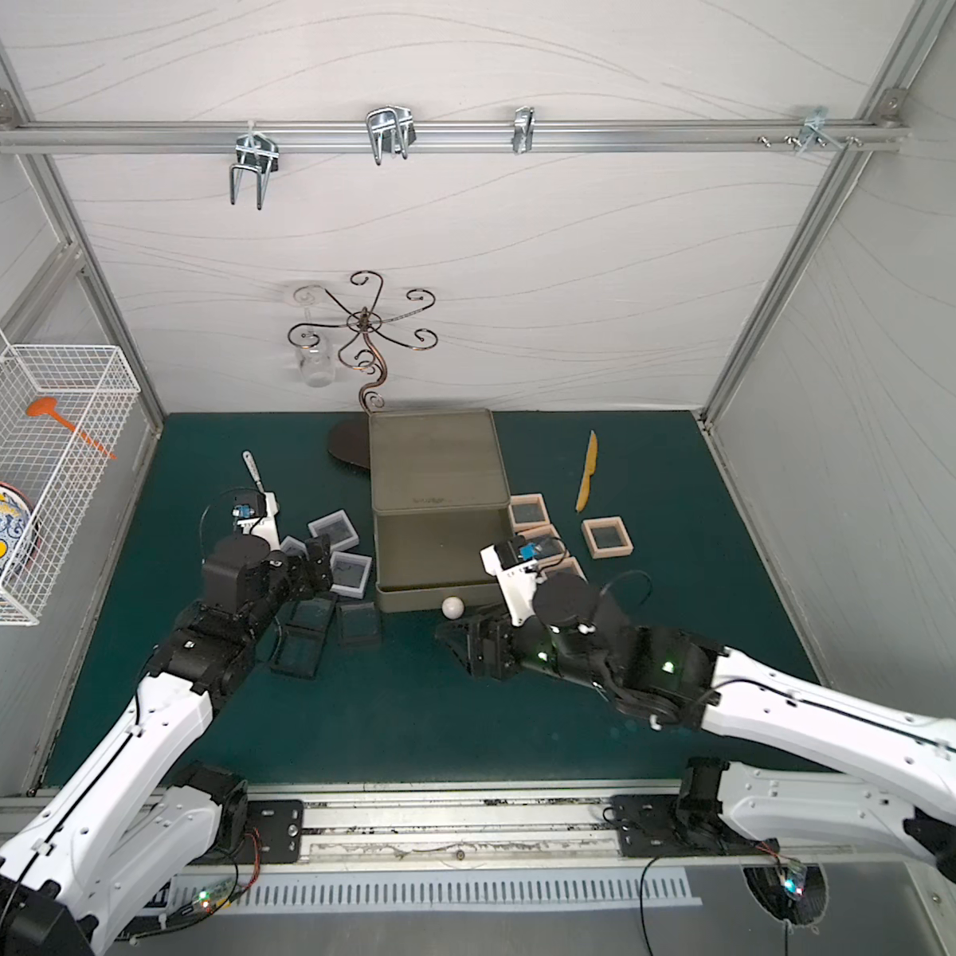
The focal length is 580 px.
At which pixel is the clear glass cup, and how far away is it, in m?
(316, 372), 1.055 m
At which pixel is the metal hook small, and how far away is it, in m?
(522, 139), 0.795 m
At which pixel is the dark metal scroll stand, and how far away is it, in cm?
(359, 352), 86.0 cm
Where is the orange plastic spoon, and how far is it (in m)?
(45, 406), 0.805 m
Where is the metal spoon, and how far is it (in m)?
(248, 457), 1.160 m
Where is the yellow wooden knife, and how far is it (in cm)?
(592, 444), 119.3 cm
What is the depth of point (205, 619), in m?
0.604
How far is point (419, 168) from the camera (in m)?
0.875
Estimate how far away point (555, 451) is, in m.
1.174
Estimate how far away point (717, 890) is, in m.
0.713
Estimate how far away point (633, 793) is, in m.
0.776
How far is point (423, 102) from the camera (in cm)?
81.1
